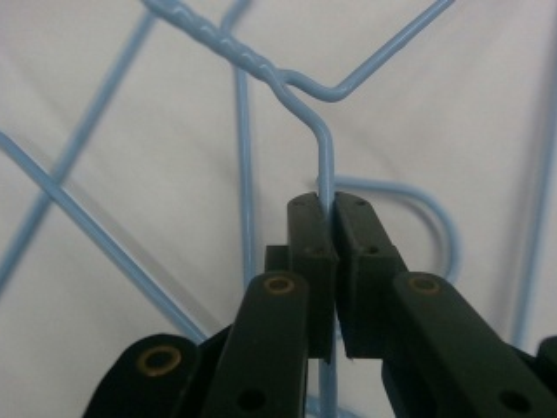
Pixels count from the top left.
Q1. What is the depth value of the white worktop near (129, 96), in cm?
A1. The white worktop near (129, 96) sits about 16.6cm away.

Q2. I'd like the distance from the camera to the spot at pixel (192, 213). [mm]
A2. About 153mm.

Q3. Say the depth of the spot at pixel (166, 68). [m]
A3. 0.170m, roughly.

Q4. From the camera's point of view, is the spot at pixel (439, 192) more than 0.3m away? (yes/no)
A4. no

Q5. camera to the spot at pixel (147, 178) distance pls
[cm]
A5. That's 15.6cm.

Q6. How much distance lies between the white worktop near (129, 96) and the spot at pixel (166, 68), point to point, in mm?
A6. Roughly 20mm in a straight line.

